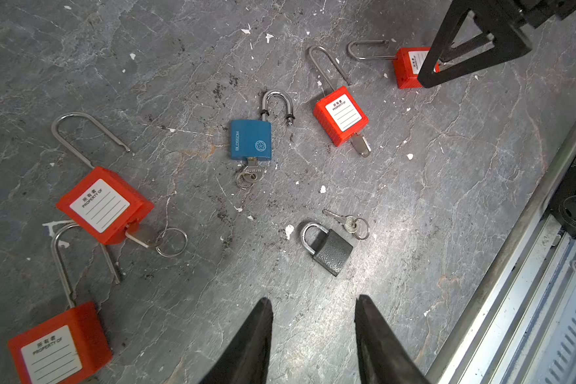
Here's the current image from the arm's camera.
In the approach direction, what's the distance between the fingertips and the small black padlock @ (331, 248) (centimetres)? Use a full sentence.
The small black padlock @ (331, 248) lies ahead of the gripper tips, along the gripper axis, by 9.9 cm.
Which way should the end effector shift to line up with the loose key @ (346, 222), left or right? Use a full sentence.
Relative to the gripper, the loose key @ (346, 222) is on the right.
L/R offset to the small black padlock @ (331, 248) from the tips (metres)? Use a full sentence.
The lateral shift required before the jaws line up with the small black padlock @ (331, 248) is 0.019 m right.
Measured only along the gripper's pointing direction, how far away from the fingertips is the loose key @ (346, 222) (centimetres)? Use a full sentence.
Along where the gripper points, the separation between its tips and the loose key @ (346, 222) is 12.5 cm.
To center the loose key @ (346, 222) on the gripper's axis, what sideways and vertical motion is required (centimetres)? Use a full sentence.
To center the loose key @ (346, 222) on the tool axis, the gripper moves 3.6 cm right and 4.3 cm down.
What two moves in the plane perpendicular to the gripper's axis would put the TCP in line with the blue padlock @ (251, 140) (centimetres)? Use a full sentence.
In the gripper's frame, pointing the fingers straight at the blue padlock @ (251, 140) calls for a shift of 5.6 cm left and 3.1 cm up.
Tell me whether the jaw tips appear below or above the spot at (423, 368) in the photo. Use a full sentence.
The jaw tips appear above the spot at (423, 368) in the photo.
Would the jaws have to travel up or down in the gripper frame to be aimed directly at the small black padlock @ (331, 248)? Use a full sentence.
For pointing at the small black padlock @ (331, 248), the required vertical shift in gripper coordinates is down.
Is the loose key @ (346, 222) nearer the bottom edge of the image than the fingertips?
No.
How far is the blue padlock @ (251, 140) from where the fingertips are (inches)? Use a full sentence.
The straight-line distance between the gripper tips and the blue padlock @ (251, 140) is 6.1 in.
